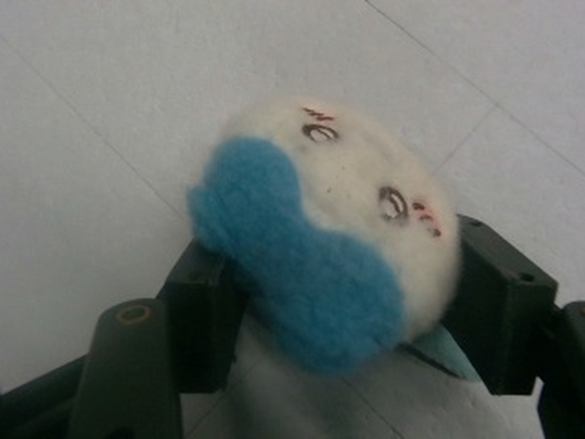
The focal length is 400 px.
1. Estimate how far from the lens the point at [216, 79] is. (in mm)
123 mm
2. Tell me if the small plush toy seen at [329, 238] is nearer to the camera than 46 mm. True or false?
False
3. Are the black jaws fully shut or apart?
The jaws are apart, with a plush toy between them.
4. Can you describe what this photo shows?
A round blue and white plush toy with a stitched face sits between two black gripper jaws. Beneath it is a pale surface marked with thin lines. A bit of something teal shows near the right jaw.
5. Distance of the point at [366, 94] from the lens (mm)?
121 mm
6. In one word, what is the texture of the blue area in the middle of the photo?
Fuzzy
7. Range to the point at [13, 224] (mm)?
114 mm
